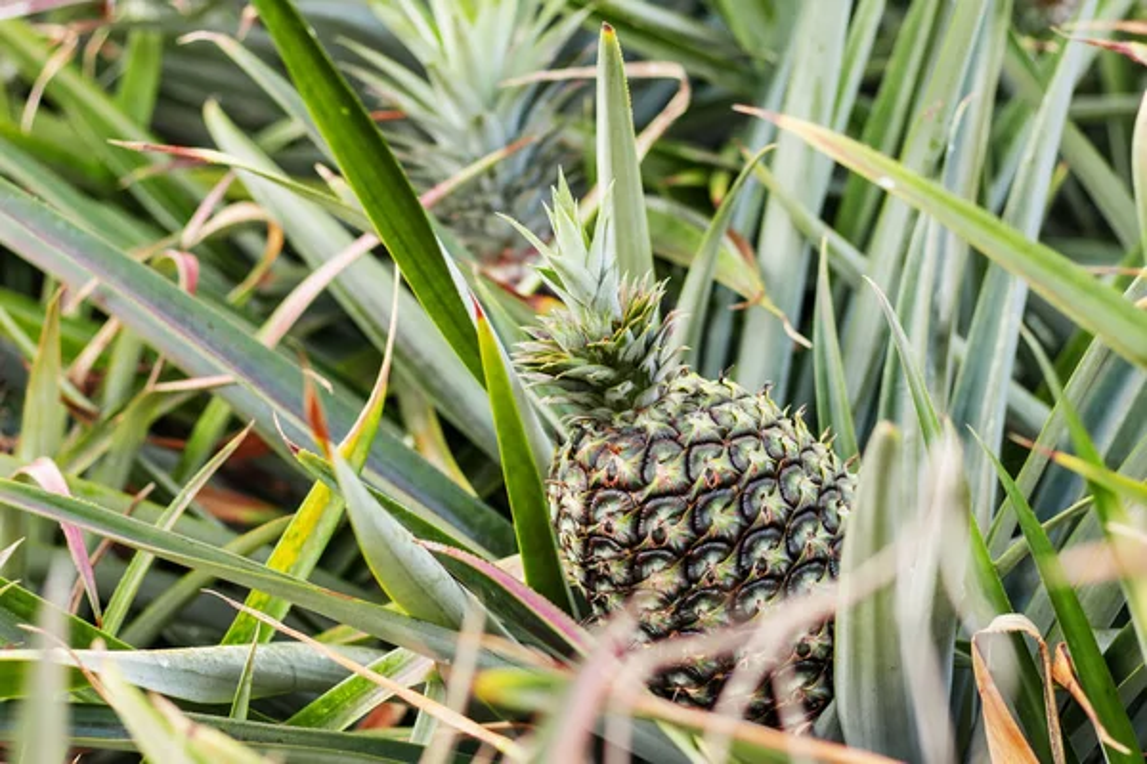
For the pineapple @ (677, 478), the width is 118 millimetres.
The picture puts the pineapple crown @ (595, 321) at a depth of 718 millimetres.
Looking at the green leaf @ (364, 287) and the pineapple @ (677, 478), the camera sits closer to the pineapple.
